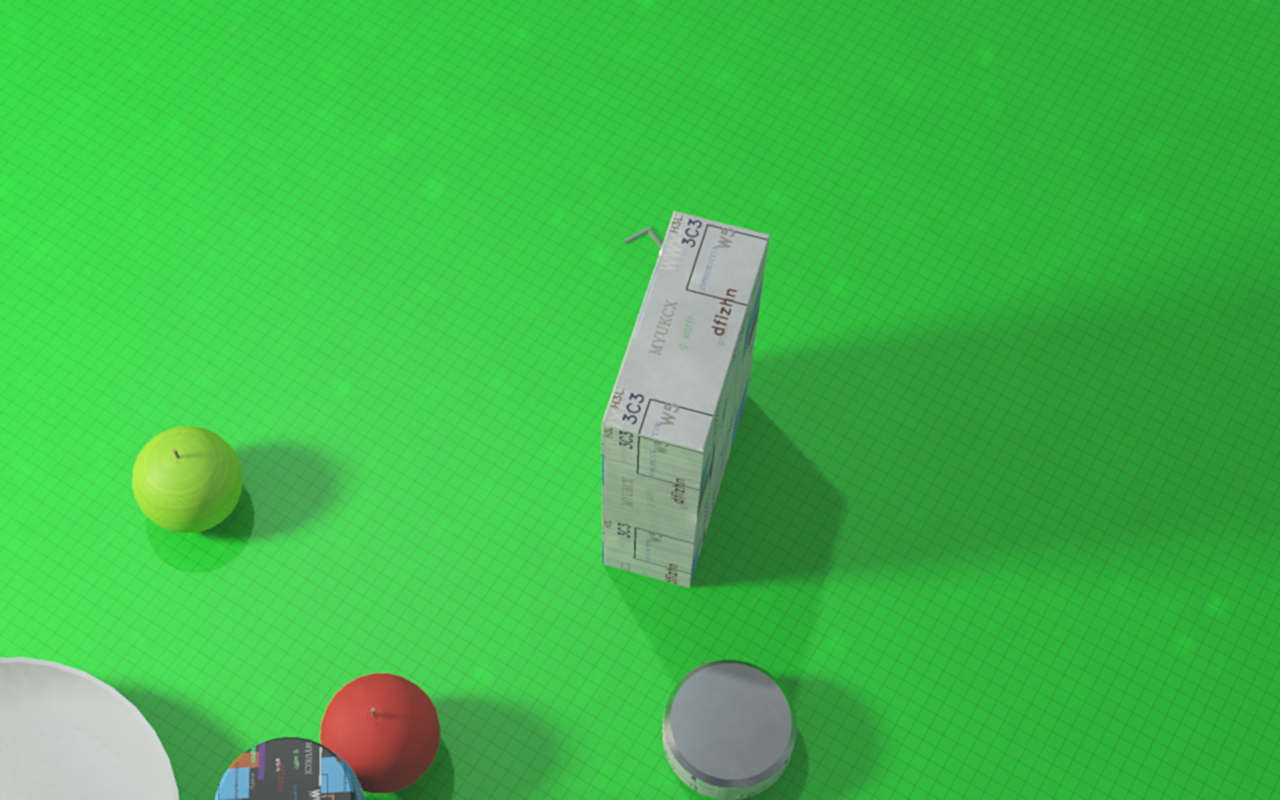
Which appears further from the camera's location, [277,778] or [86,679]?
[86,679]

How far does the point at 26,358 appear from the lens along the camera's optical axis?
1.33 meters

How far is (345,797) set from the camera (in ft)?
3.46

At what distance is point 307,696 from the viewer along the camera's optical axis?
3.987 feet

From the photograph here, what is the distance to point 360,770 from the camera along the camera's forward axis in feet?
3.73

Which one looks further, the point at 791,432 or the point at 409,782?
the point at 791,432

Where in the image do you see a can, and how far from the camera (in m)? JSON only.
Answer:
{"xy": [729, 729], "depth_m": 1.173}

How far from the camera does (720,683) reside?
1187 millimetres

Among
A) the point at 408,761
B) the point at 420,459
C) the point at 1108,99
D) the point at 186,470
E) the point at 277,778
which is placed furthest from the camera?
the point at 1108,99

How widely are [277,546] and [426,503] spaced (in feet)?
0.34

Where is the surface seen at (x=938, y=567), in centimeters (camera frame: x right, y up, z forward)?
(20.4, -11.5, 126.7)

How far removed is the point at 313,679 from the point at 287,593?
0.07 meters

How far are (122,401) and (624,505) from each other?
392 millimetres

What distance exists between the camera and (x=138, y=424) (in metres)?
1.31

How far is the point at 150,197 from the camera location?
140.1cm

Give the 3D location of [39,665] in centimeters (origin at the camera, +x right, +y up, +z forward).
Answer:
(-38.1, -16.8, 117.6)

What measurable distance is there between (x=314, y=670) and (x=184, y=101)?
487 millimetres

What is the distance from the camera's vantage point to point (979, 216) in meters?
1.41
